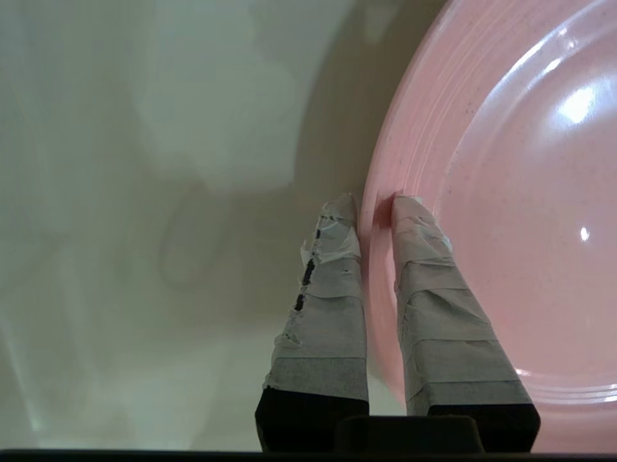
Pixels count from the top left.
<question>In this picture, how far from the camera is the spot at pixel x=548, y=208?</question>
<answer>16.3 centimetres</answer>
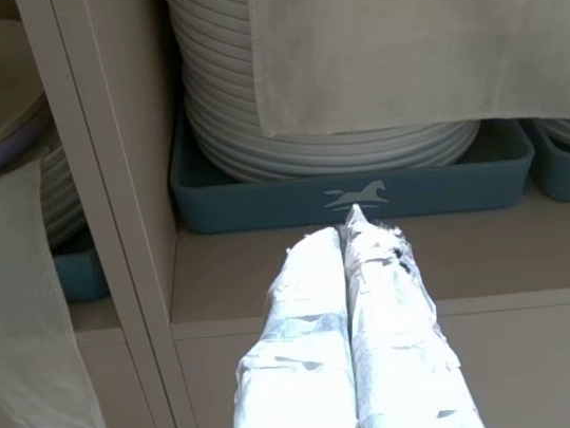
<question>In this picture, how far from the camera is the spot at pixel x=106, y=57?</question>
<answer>31.0 centimetres</answer>
